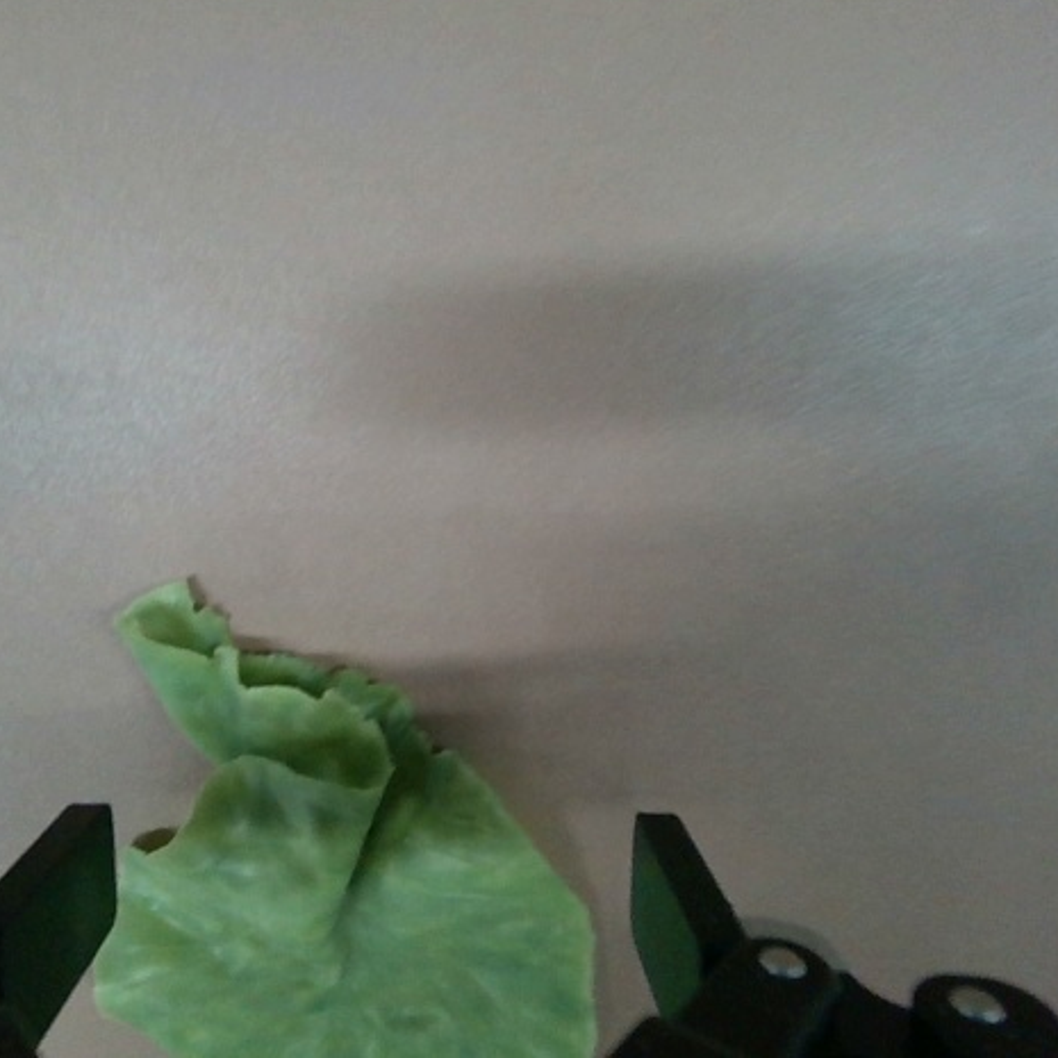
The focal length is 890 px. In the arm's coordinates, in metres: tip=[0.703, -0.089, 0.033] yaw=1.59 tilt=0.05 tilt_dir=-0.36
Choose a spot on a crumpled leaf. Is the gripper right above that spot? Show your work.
Crumpled leaf: pixel (344, 899)
Going straight down, the gripper lands at: (382, 807)
Offset right in the picture ≈ -0.011 m
Offset up in the picture ≈ -0.027 m
Picture right, in the arm's axes = (cos(yaw), sin(yaw)) = (cos(1.59), sin(1.59)) = (-0.019, 1.000)
Picture up, in the arm's axes = (-sin(yaw), cos(yaw)) = (-1.000, -0.019)
Move = offset right × picture right + offset up × picture up = -0.011 × (-0.019, 1.000) + (-0.027) × (-1.000, -0.019) = (0.027, -0.010) m
New position = tip + move = (0.703, -0.089) + (0.027, -0.010) = (0.730, -0.099) m
Length of the move = √(0.027² + (-0.010)²) = 0.029 m
Lined up (within 0.02 m)? 0.029 ≥ 0.02, so no
